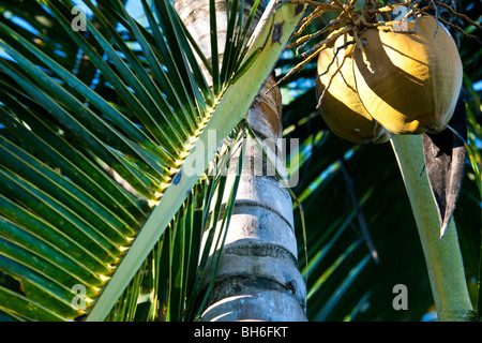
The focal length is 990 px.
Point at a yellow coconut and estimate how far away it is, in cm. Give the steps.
Location: (408, 75)
Edges: (392, 21), (424, 132)
Size in the image = sqrt((424 - 392)^2 + (132 - 21)^2) = 116 px
Real size: about 22.0 cm
Depth = focal length * real size / size in the image = 990 * 22.0 / 116 = 187.8 cm
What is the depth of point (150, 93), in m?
1.913
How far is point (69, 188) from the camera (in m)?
1.744
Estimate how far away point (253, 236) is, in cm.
192.1
